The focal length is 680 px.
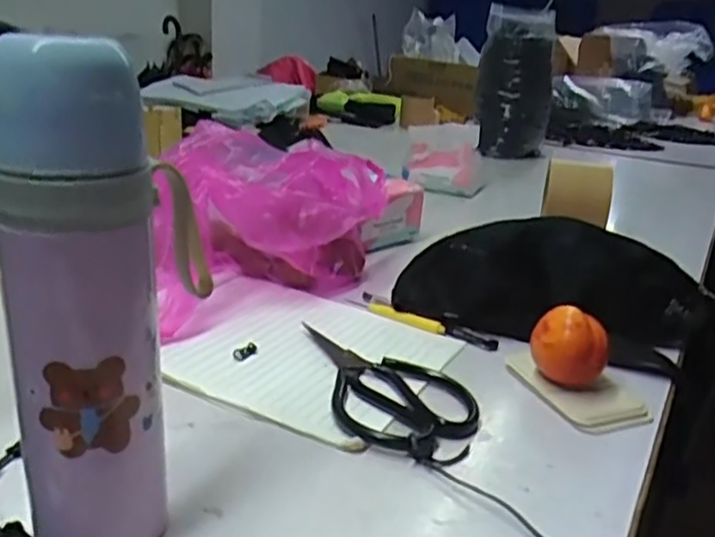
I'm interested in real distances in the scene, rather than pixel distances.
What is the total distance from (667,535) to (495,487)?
171.1cm

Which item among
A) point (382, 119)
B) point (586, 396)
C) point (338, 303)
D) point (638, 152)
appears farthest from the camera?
point (382, 119)

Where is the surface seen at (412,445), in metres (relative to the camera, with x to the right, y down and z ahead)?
(0.035, 0.111, 0.425)

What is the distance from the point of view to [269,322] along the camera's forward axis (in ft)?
1.940

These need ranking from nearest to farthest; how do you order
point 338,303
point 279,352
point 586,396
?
1. point 586,396
2. point 279,352
3. point 338,303

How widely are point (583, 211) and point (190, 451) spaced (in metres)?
0.625

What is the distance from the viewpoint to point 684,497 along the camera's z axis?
1871mm

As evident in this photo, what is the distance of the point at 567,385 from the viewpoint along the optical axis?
49.7 centimetres

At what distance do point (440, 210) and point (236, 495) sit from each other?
2.481 feet

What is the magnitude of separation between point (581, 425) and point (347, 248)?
29.9cm

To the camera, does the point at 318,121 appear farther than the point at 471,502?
Yes

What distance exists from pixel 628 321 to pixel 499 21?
2.909 feet

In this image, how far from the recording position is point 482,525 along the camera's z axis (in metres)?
0.376

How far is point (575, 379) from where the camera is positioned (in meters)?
0.490

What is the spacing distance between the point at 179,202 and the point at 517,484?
0.840 feet

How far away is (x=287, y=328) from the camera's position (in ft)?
1.899

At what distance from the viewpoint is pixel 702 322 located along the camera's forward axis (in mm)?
588

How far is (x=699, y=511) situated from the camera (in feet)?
6.042

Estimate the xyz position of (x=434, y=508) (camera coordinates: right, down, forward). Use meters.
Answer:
(0.044, 0.138, 0.388)

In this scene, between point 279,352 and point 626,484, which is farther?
point 279,352

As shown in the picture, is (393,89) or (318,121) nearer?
(318,121)

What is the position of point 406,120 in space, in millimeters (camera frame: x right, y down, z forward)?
(121, -365, 1653)

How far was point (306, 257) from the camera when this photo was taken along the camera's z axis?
65.0cm
